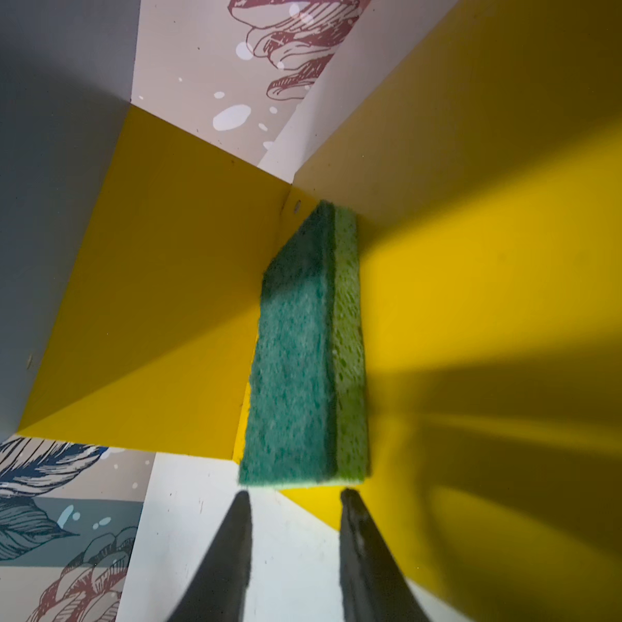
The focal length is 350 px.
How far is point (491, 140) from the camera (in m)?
0.110
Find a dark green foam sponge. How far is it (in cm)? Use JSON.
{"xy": [306, 426], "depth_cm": 13.1}
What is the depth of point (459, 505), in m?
0.090
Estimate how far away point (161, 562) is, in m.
0.352
